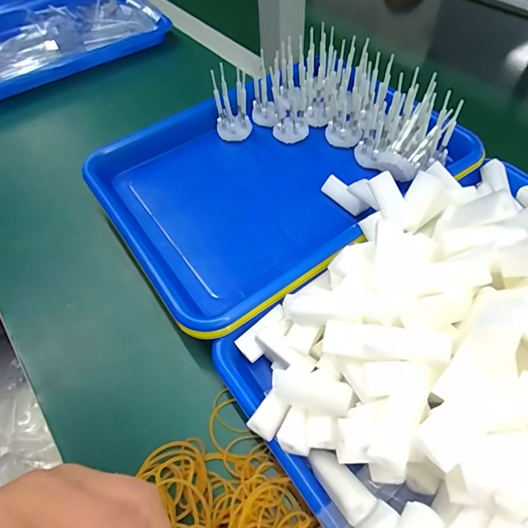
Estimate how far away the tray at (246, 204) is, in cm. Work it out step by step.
Edge pixels: (165, 306), (375, 171)
Real size ≈ 25.3 cm
Size in the image = √((375 - 165)² + (306 - 171)²) = 250 px
Focal length ≈ 390 px
Depth = focal length · real size / size in the image = 390 · 25.3 / 250 = 39.5 cm
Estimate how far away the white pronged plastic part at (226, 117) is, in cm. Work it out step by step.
Edge pixels: (222, 62), (230, 142)
Real size ≈ 8.5 cm
Size in the image = √((230 - 222)² + (142 - 62)²) = 80 px
Depth = focal length · real size / size in the image = 390 · 8.5 / 80 = 41.4 cm
